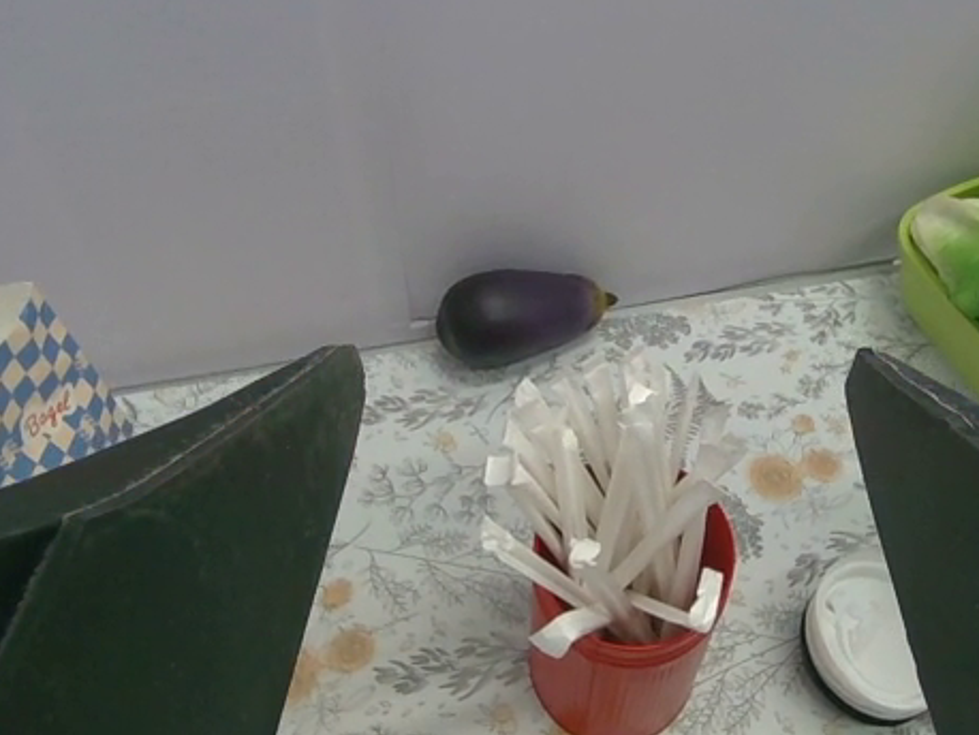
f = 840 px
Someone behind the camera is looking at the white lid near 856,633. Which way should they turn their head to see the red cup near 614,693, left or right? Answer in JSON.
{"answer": "left"}

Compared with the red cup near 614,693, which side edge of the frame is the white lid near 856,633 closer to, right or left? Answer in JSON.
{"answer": "right"}

